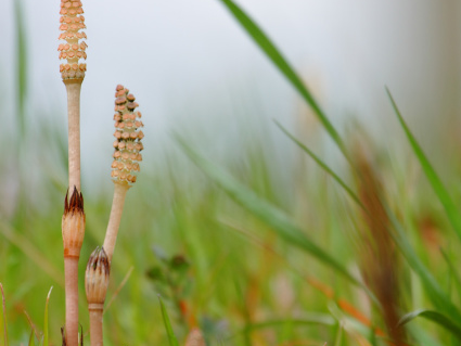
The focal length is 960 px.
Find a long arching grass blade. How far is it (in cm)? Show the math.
Position in the image: (267, 212)
Edges: (178, 142), (362, 285)
Span in the image = √((362 - 178)² + (285 - 142)²) = 233 px
True span ≈ 7.4 cm
Distance = focal length × true span / span in the image = 960 × 7.4 / 233 = 30.5 cm
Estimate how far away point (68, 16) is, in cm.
20.5
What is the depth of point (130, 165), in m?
0.21
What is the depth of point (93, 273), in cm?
20.7
